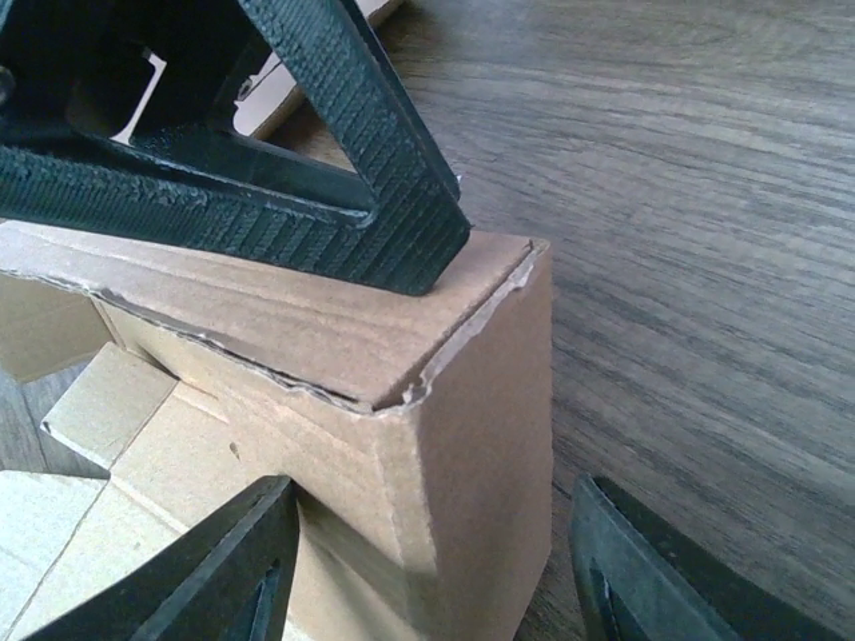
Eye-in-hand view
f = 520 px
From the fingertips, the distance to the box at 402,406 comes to 37 millimetres.
